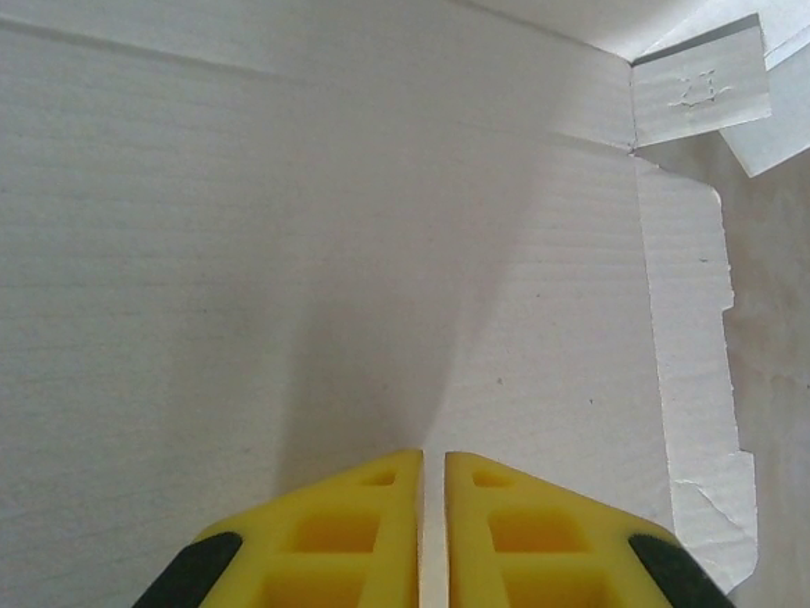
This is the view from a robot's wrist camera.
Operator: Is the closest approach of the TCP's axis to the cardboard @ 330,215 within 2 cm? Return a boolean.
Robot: false
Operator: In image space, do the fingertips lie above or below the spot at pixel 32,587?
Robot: above
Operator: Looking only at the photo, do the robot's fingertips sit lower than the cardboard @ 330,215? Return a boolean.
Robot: true
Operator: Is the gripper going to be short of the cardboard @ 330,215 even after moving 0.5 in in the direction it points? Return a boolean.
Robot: true
